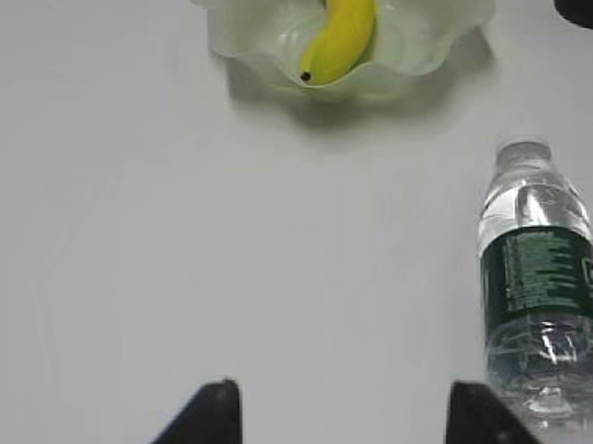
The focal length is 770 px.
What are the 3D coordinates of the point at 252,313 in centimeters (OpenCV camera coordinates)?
(-2.5, 5.1, 43.3)

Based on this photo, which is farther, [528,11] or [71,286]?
[528,11]

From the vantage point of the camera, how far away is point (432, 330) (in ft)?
1.36

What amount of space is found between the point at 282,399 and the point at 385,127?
21.5 cm

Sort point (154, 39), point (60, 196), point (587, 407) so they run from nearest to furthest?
point (587, 407)
point (60, 196)
point (154, 39)

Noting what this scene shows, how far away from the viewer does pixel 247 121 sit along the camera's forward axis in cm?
54.4

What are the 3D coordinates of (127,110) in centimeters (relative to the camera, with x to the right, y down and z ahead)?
(-12.2, -8.1, 56.4)

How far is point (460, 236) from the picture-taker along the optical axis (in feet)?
1.49

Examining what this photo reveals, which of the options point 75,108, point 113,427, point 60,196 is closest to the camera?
point 113,427

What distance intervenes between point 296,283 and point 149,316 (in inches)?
3.35

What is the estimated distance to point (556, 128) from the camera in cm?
51.0

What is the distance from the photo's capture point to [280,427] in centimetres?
38.4

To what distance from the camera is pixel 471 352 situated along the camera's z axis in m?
0.40

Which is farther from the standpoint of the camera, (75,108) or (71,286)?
(75,108)

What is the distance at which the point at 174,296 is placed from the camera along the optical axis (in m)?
0.45

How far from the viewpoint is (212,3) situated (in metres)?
0.56

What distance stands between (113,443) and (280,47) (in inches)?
13.26

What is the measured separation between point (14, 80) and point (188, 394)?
32.1cm

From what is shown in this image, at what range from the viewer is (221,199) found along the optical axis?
1.621 feet

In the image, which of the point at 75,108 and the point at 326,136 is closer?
the point at 326,136

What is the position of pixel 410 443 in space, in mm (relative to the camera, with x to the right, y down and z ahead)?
(56, 108, 372)

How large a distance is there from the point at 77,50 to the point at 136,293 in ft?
0.84

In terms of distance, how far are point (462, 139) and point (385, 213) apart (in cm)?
8.4
